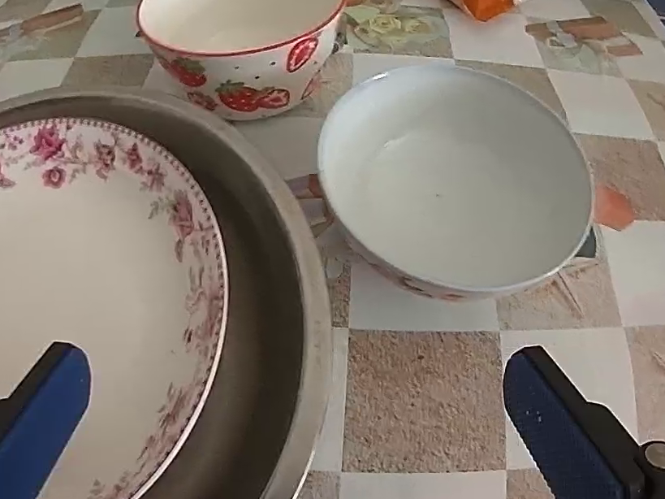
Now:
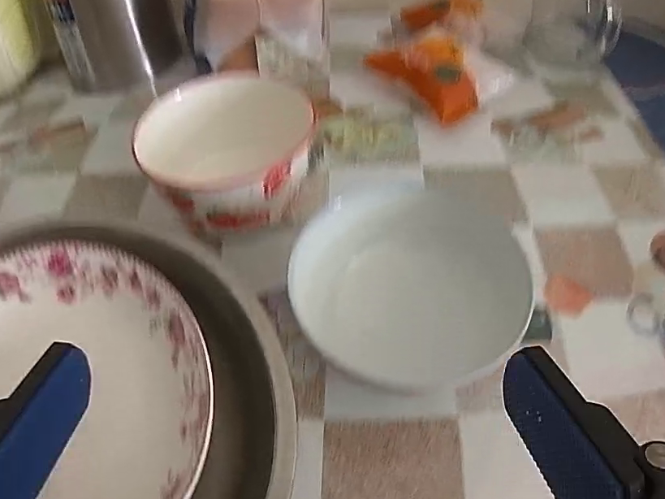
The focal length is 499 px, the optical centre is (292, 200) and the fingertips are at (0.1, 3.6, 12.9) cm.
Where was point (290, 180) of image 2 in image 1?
[316, 56]
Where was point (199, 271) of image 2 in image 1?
[212, 146]
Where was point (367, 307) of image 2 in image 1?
[403, 198]
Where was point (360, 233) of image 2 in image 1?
[396, 114]
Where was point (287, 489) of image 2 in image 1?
[318, 420]
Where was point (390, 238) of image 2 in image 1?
[430, 124]
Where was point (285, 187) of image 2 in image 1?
[310, 63]
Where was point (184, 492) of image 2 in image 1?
[189, 416]
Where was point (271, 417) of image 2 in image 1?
[300, 320]
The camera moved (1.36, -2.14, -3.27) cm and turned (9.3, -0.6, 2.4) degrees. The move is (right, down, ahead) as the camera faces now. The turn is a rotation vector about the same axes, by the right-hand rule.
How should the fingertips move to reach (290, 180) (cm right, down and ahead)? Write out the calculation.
Match in image 1: (316, 56)
Lens distortion: too large to triangulate
Depth by eye ≈ 28.9 cm
Right of the camera = (x - centre x) · depth / focal length = (290 - 292) · 28.9 / 499 = -0.1 cm
Down from the camera = (y - centre y) · depth / focal length = (180 - 200) · 28.9 / 499 = -1.2 cm
Offset = (right, down, depth) - fingertips = (-0.1, -1.2, 28.9) - (0.1, 3.6, 12.9) = (-0.2, -4.8, 16.0) cm
Would the fingertips close on that exact spot? no
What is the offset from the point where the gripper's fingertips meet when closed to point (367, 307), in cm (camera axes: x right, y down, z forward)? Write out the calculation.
Match in image 1: (403, 198)
Lens distortion: small
Without the rotation = (403, 198) rotated by (-9.3, 0.6, -2.4) degrees = (411, 275)
Parallax in x = 411 - 367 = 44 px
Pixels from centre = 411 - 292 = 119 px
Depth = (focal length · move right - pixels from centre · move ahead) / parallax = (499 · 1.36 - 119 · (-3.27)) / 44 = (678.64 - (-389.13)) / 44 = 1067.77 / 44 = 24.3 cm
Right of the camera ≈ 3.7 cm
Down from the camera ≈ 5.4 cm
Offset = (right, down, depth) - fingertips = (3.7, 5.4, 24.3) - (0.1, 3.6, 12.9) = (3.6, 1.8, 11.4) cm
Would the fingertips close on that exact spot? no
